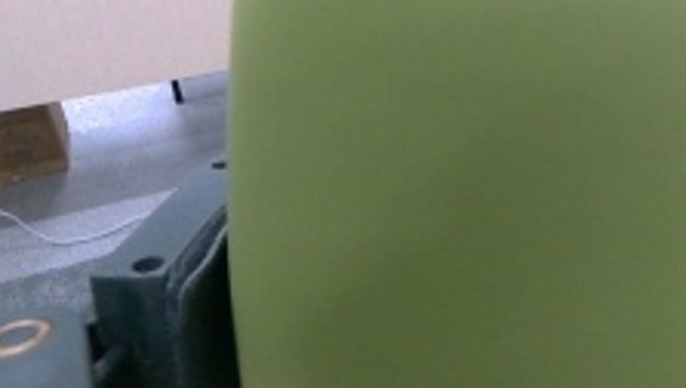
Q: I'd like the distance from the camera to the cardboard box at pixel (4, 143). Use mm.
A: 1724 millimetres
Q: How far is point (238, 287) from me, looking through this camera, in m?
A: 0.073 metres
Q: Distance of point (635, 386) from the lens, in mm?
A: 59 millimetres
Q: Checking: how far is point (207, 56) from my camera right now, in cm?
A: 140.8 centimetres
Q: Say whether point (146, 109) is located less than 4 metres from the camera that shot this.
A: Yes
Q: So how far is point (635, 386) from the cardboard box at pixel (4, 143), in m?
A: 1.857 metres
